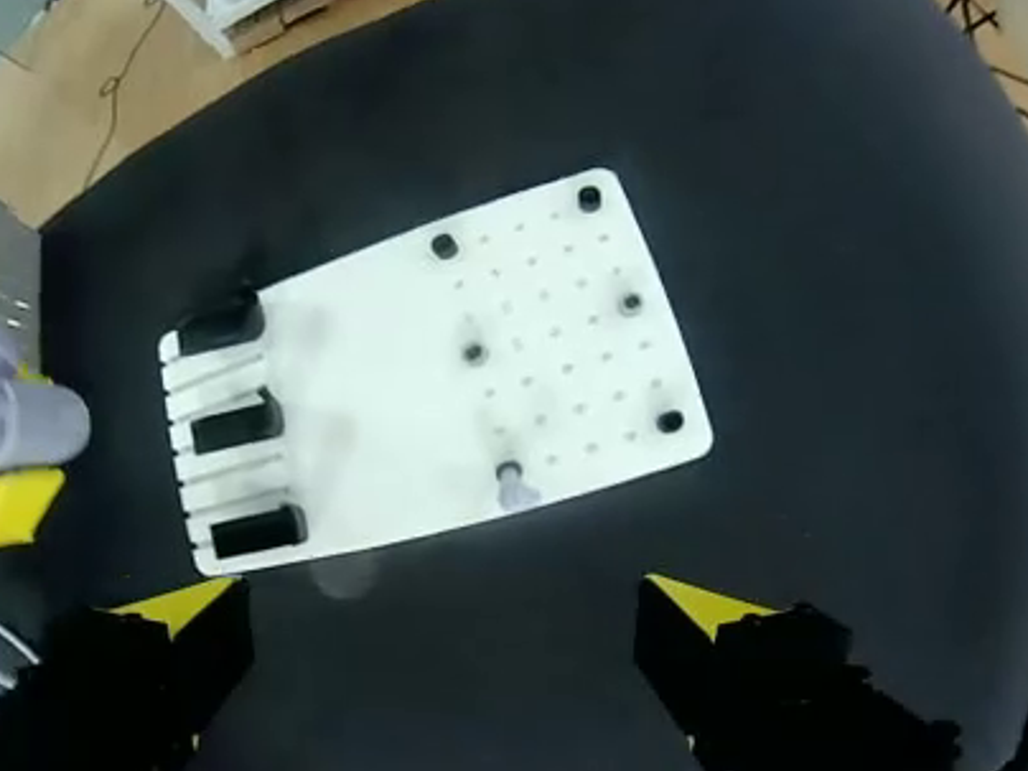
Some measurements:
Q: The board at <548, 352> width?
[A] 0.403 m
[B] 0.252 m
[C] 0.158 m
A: [C]
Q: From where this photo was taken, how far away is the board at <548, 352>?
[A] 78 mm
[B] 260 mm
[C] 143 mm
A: [B]
